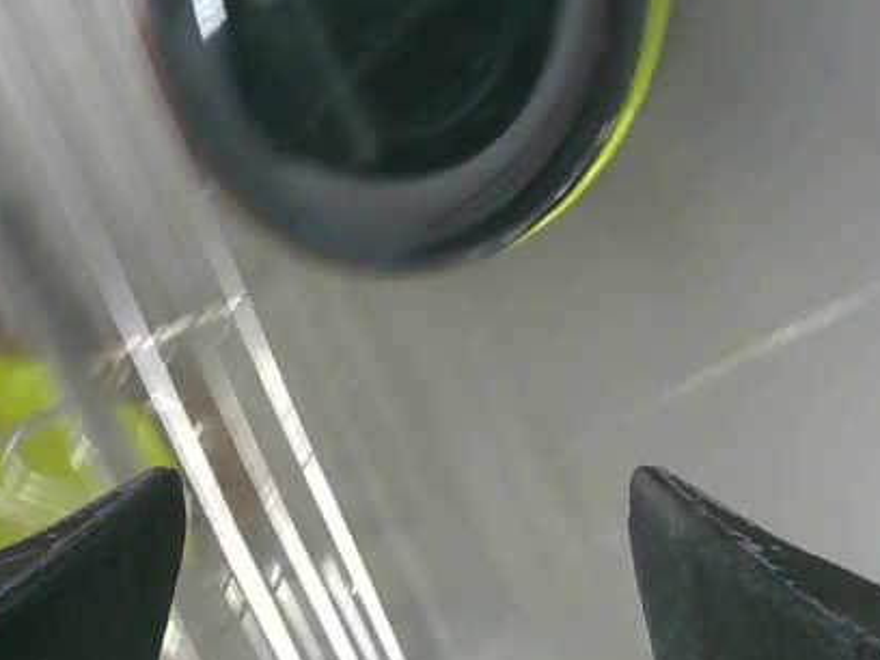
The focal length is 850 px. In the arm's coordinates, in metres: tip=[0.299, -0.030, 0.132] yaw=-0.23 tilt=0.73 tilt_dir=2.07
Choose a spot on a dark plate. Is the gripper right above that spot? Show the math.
Dark plate: at (385, 39)
Spot straight below the gripper: (621, 316)
Error right in the picture ≈ -0.068 m
Error up in the picture ≈ 0.075 m
Picture right, in the arm's axes = (cos(yaw), sin(yaw)) = (cos(-0.23), sin(-0.23)) = (0.974, -0.228)
Picture up, in the arm's axes = (-sin(yaw), cos(yaw)) = (0.228, 0.974)
Move = error right × picture right + error up × picture up = -0.068 × (0.974, -0.228) + 0.075 × (0.228, 0.974) = (-0.049, 0.089) m
New position = tip + move = (0.299, -0.030) + (-0.049, 0.089) = (0.250, 0.059) m
Length of the move = √((-0.049)² + 0.089²) = 0.102 m
Lined up (within 0.02 m)? 0.102 ≥ 0.02, so no
